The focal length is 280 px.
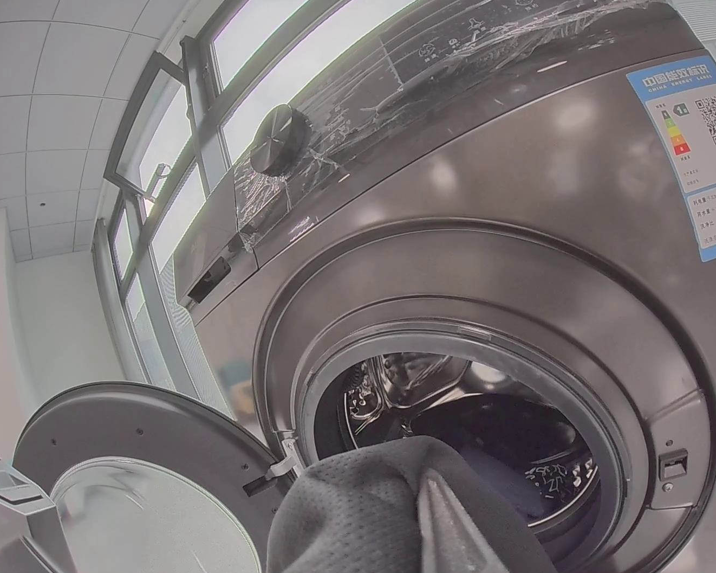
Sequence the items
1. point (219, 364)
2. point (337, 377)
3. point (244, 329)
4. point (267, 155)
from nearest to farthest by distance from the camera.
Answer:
point (267, 155), point (337, 377), point (244, 329), point (219, 364)

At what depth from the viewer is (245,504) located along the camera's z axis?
264mm

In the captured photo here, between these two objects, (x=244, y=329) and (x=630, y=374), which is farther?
(x=244, y=329)

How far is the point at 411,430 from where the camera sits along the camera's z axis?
0.559 metres

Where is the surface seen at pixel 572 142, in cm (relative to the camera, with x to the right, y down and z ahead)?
(10.8, -8.0, 11.4)

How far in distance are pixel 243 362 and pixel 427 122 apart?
30.5cm

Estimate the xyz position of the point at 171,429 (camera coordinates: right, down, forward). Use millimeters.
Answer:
(-214, 150, 265)

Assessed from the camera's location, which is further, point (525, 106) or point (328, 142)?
point (328, 142)

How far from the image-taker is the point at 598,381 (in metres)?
0.125

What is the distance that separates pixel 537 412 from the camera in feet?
1.353

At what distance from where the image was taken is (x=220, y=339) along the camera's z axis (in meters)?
0.343

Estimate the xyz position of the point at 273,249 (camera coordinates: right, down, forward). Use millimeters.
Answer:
(-75, -34, 249)

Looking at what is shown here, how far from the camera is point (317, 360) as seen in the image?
0.826 ft

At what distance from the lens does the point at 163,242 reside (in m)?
2.194

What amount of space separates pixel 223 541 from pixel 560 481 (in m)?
0.512

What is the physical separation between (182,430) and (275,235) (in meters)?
0.238

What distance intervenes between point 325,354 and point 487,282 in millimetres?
150

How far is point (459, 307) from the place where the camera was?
0.574 feet

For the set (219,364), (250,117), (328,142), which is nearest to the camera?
(328,142)

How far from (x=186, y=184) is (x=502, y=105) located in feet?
7.251

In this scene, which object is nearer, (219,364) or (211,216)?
(211,216)

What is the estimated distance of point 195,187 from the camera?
172.9 cm

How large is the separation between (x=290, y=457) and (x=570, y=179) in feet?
1.266
